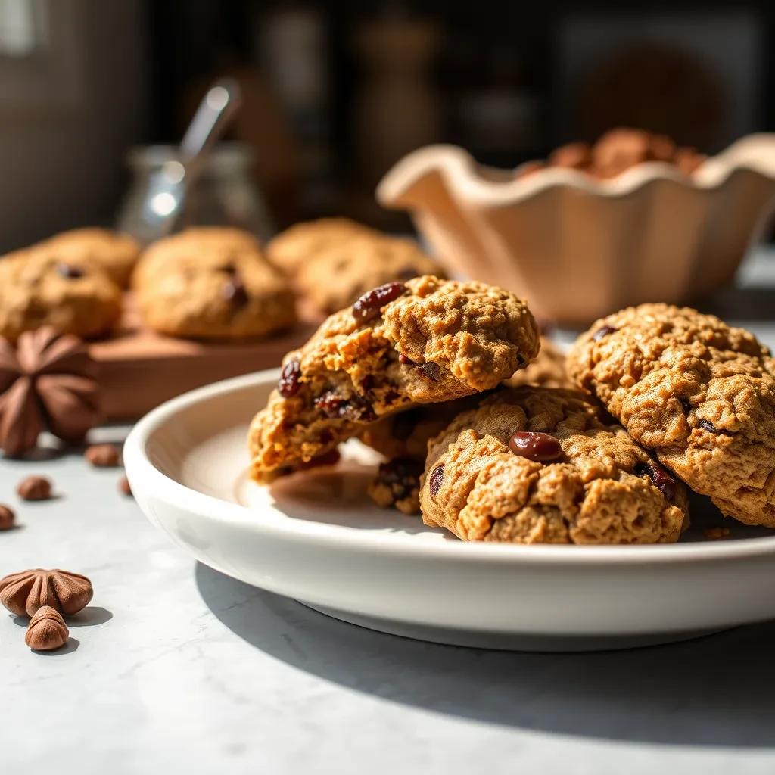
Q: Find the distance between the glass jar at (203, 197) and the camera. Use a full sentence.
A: From the viewpoint of this photo, the glass jar at (203, 197) is 749 millimeters away.
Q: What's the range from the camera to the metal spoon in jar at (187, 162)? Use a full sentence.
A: Measured from the camera, the metal spoon in jar at (187, 162) is 738 millimeters away.
